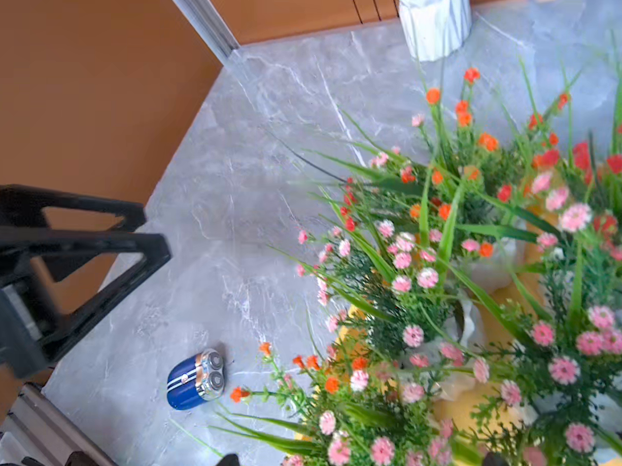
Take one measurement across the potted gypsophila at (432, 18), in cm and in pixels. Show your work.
True span ≈ 9.2 cm
Opposite edges: (401, 22), (471, 14)
Span in pixels = √((471 − 401)² + (22 − 14)²) = 70 px
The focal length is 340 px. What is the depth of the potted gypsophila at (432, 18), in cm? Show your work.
Distance from the camera = focal length × true span ÷ span in pixels = 340 × 9.2 ÷ 70 = 44.7 cm
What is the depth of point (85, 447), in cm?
47.3
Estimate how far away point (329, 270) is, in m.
0.23
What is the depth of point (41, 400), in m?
0.55
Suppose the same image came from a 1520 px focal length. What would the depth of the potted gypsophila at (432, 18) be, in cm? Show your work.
Distance from the camera = focal length × true span ÷ span in pixels = 1520 × 9.2 ÷ 70 = 199.8 cm
